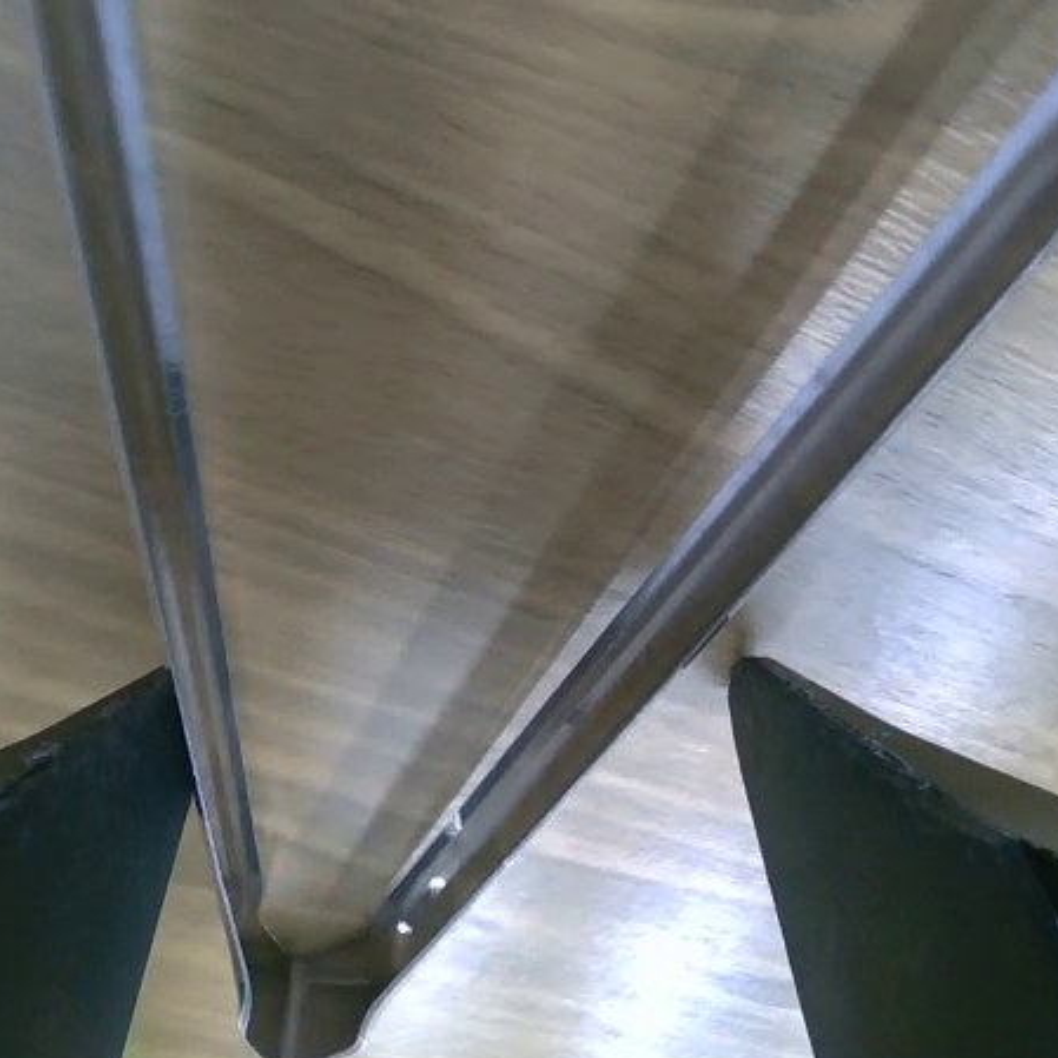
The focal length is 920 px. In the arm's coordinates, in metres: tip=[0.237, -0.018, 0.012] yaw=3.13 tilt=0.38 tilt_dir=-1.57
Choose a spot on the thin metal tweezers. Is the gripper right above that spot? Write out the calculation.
Thin metal tweezers: pixel (307, 1002)
Where the gripper would land: (463, 662)
Gap right in the picture ≈ -0.034 m
Gap up in the picture ≈ -0.081 m
Picture right, in the arm's axes = (cos(yaw), sin(yaw)) = (cos(3.13), sin(3.13)) = (-1.000, 0.012)
Picture up, in the arm's axes = (-sin(yaw), cos(yaw)) = (-0.012, -1.000)
Move = gap right × picture right + gap up × picture up = -0.034 × (-1.000, 0.012) + (-0.081) × (-0.012, -1.000) = (0.035, 0.081) m
New position = tip + move = (0.237, -0.018) + (0.035, 0.081) = (0.272, 0.063) m
Length of the move = √(0.035² + 0.081²) = 0.088 m
Lined up (within 0.02 m)? 0.088 ≥ 0.02, so no
